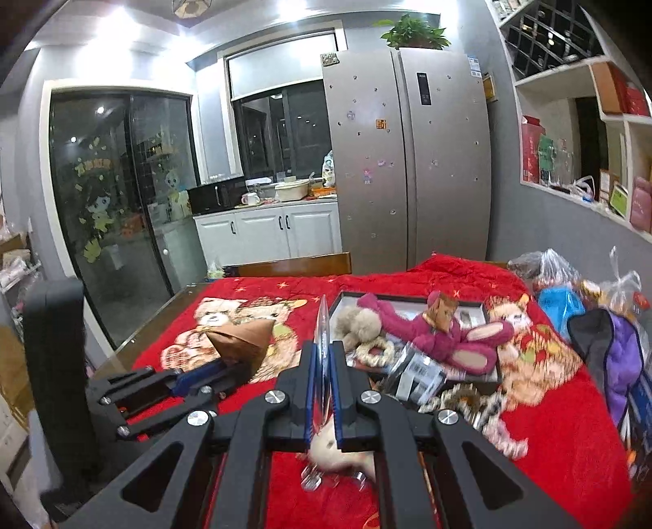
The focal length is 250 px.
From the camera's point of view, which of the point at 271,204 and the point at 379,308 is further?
the point at 271,204

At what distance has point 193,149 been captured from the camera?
202.3cm

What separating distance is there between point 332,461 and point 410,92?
1466mm

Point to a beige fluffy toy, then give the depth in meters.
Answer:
(359, 326), 0.409 meters

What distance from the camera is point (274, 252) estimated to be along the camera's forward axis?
2034mm

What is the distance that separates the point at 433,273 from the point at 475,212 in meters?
0.878

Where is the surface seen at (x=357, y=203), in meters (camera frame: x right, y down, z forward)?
(0.201, -0.431, 1.334)

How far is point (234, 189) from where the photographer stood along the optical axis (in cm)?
197.8

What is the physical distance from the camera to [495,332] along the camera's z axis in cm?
32.0

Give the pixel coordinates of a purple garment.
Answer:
(620,366)

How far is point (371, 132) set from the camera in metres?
1.126

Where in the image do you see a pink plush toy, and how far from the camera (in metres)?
[448, 338], 0.348 metres

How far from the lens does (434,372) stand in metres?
0.302

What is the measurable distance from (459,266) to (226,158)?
2271 mm

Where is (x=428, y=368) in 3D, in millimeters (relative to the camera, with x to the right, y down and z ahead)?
(148, 120, 308)

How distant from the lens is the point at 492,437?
19.4 cm

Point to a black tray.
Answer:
(408, 301)

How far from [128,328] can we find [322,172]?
77.03 inches

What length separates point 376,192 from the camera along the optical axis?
1.280 metres

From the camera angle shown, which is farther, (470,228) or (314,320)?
(470,228)

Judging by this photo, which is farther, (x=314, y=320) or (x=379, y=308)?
(x=314, y=320)
